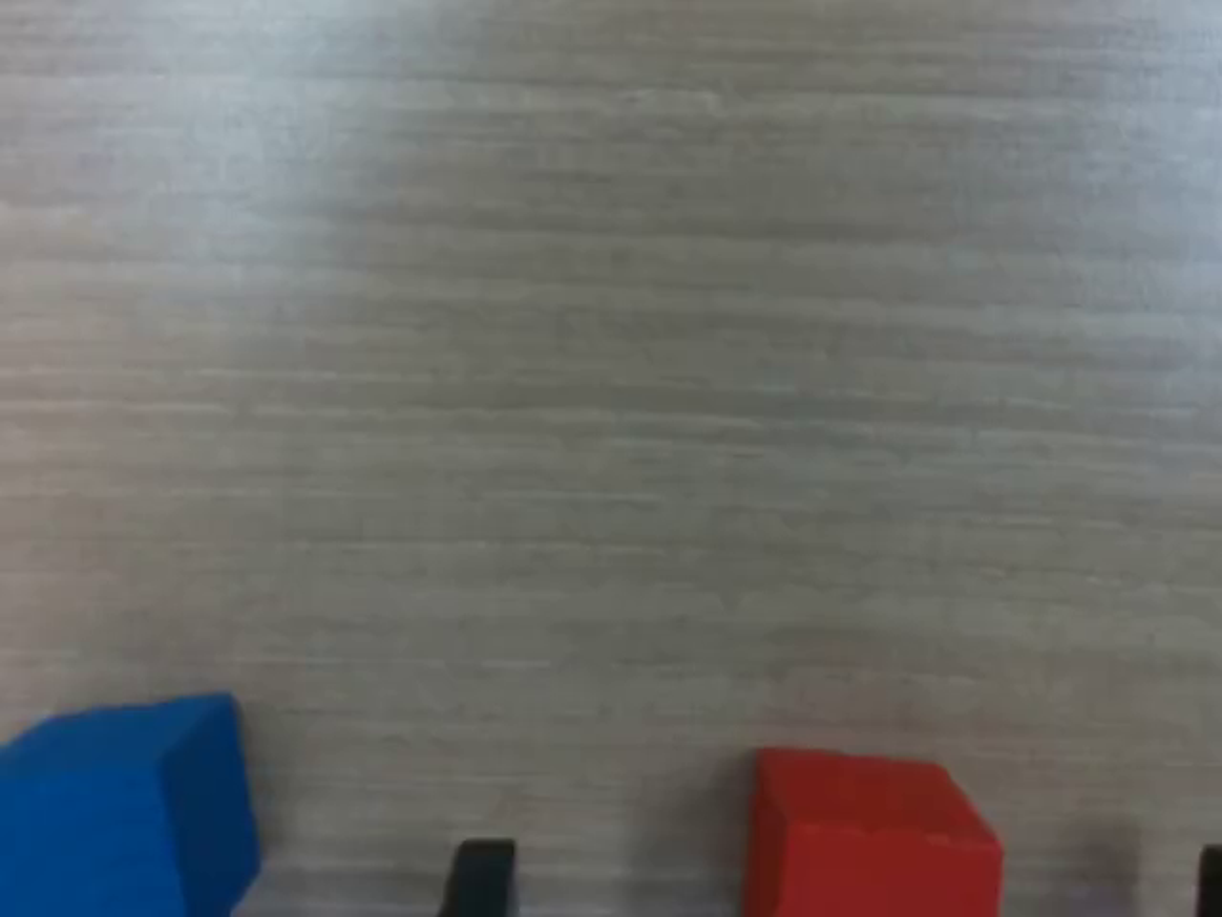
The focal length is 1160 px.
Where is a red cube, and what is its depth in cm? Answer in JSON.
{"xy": [871, 835], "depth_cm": 13.3}
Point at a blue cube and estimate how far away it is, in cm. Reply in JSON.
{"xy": [125, 809], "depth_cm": 13.2}
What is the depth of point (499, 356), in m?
0.15
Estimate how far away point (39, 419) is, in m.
0.16
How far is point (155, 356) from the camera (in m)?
0.15
